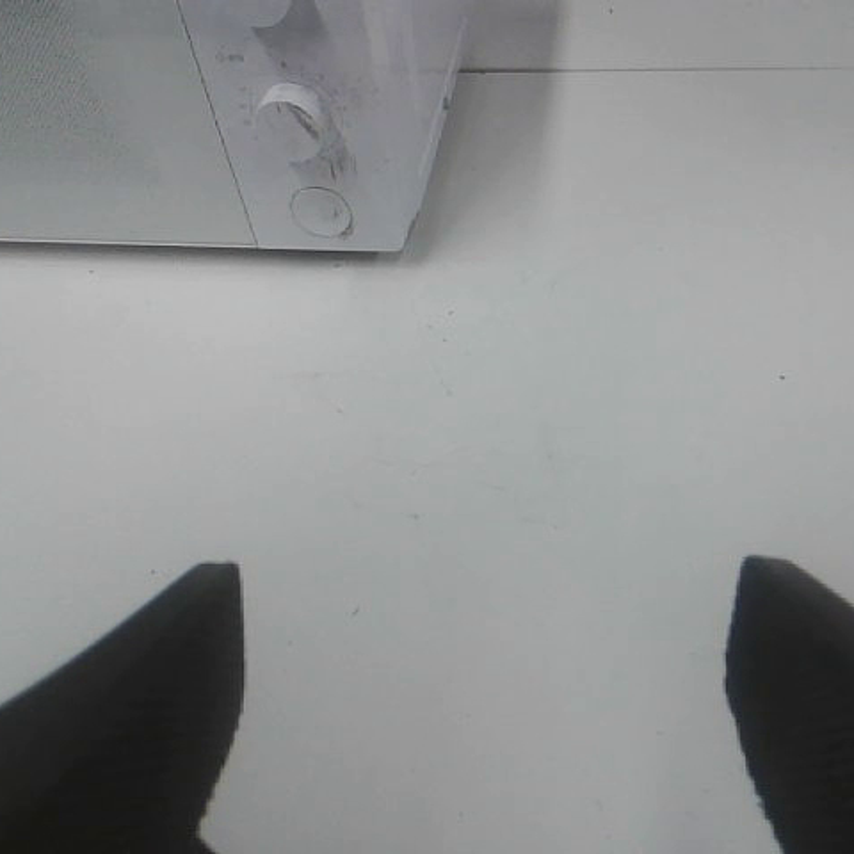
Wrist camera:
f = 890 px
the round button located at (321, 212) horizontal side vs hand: left
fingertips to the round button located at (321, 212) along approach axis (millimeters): 426
